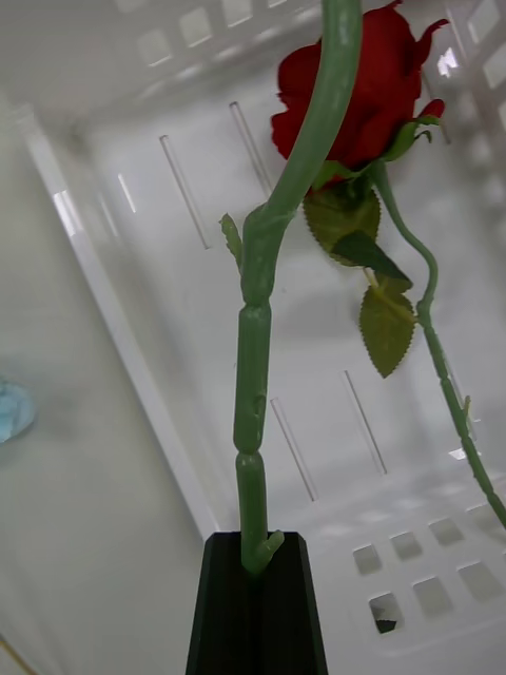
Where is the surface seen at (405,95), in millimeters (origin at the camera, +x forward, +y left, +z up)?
(179, -69, 107)

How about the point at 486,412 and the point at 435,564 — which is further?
the point at 486,412

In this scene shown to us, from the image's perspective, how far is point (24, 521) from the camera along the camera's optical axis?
29.6 cm

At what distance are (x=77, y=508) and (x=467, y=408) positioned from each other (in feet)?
0.889

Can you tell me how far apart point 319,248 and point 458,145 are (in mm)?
99

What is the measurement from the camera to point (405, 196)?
245 mm

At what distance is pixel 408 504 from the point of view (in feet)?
0.865

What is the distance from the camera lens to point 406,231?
0.247 metres

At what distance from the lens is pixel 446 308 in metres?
0.250

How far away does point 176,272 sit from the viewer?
258 millimetres

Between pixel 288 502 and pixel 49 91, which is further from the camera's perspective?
pixel 288 502

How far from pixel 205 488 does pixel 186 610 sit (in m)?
0.119

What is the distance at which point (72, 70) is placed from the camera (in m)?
0.214

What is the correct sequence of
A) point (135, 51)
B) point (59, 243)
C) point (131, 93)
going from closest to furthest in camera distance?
point (135, 51)
point (131, 93)
point (59, 243)

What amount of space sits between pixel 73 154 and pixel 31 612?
32.4 centimetres

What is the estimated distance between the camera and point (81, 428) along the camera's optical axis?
0.286m

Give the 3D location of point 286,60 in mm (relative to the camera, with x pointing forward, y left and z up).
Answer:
(192, -18, 131)

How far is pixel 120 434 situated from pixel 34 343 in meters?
0.086

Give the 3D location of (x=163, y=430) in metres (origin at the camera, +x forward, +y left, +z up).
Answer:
(0.240, 0.048, -0.053)

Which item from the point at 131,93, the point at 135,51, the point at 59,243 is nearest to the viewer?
the point at 135,51

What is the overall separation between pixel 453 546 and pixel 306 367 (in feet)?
0.434

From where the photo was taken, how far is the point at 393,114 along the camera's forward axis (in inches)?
7.13
